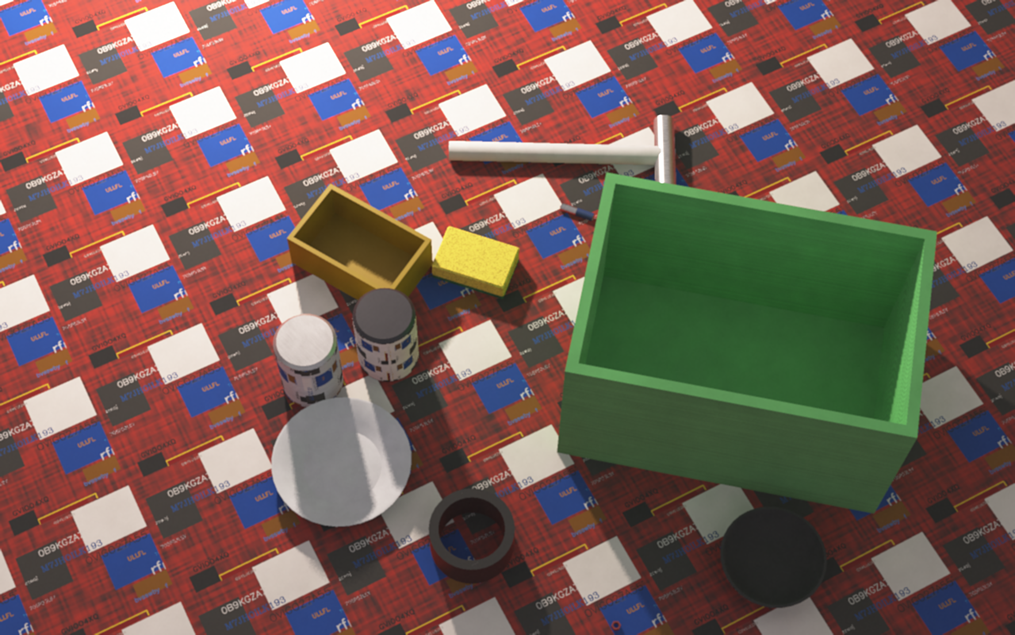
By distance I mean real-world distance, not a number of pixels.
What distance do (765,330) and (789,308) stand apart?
0.140ft

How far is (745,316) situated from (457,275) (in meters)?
0.363

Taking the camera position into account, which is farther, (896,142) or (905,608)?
(896,142)

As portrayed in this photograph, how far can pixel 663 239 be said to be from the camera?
1.993 meters

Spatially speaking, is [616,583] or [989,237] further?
[989,237]

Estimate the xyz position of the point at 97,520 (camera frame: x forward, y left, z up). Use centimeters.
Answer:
(194.1, 47.9, -23.6)

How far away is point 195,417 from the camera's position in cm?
200.4

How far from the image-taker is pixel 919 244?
1.890 meters

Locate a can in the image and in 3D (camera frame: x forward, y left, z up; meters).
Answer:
[385,334], at (1.937, 0.142, -0.020)

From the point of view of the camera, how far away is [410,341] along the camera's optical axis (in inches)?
77.41

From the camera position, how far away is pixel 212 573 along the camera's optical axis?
191.3 centimetres

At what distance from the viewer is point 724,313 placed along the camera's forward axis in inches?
81.76

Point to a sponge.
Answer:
[475, 262]

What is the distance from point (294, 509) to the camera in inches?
75.91

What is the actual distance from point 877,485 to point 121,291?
0.950 meters

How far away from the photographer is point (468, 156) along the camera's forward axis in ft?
7.099

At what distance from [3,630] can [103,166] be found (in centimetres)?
62.4

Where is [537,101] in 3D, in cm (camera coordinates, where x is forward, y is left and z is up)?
(222.7, -4.0, 28.8)

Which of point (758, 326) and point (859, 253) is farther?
point (758, 326)
